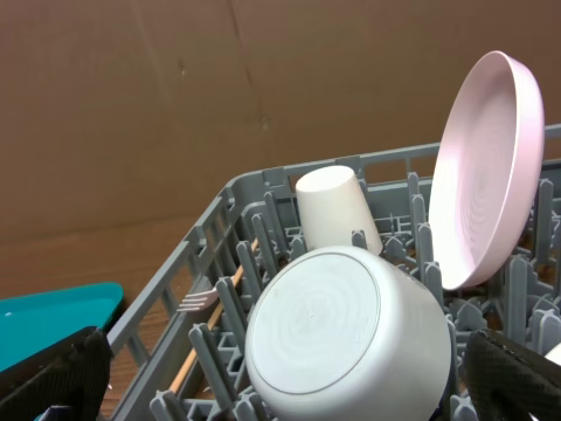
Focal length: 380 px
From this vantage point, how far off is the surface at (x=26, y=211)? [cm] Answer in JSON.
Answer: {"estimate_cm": 76.4}
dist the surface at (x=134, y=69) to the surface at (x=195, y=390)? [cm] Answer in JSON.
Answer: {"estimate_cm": 49.1}
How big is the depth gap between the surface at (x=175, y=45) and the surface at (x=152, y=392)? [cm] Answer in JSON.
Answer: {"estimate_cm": 29.3}
